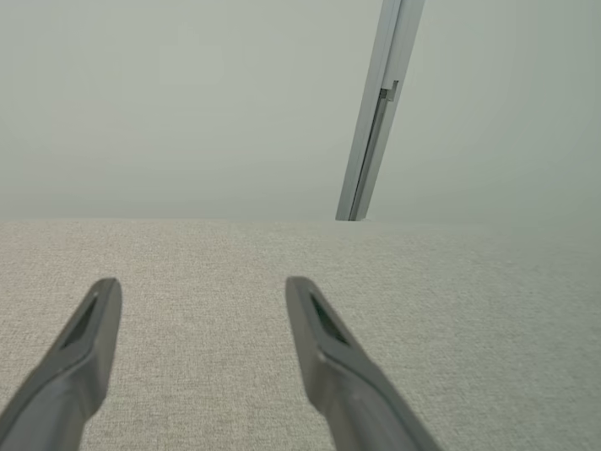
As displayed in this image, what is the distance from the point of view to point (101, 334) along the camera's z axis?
7.8 cm

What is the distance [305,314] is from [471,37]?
826 millimetres

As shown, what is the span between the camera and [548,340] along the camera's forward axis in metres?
0.351

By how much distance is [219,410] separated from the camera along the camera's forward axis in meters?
0.231

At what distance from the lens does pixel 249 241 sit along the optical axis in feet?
1.442

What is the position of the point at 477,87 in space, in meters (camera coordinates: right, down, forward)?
(0.312, -0.246, 0.834)

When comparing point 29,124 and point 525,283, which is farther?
point 29,124

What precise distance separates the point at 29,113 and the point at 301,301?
28.85 inches

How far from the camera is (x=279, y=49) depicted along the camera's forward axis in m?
0.710

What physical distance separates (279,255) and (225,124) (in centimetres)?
39.8

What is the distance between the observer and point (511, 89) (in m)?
0.850

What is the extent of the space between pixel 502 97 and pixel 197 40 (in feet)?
1.852

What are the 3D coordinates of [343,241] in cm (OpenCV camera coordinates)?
(4.6, 1.8, 46.7)

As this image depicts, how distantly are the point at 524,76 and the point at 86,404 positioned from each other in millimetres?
940

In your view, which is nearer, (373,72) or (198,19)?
(198,19)

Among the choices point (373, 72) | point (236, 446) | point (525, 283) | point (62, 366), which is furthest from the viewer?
point (373, 72)

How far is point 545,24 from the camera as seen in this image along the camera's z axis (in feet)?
2.662

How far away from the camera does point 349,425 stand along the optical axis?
0.236 ft

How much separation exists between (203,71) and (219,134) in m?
0.108

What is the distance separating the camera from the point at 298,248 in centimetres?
43.8

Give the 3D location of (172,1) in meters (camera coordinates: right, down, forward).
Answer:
(-0.196, -0.348, 0.636)

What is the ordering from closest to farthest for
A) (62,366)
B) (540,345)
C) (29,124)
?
(62,366) → (540,345) → (29,124)

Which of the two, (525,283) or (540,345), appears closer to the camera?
(540,345)
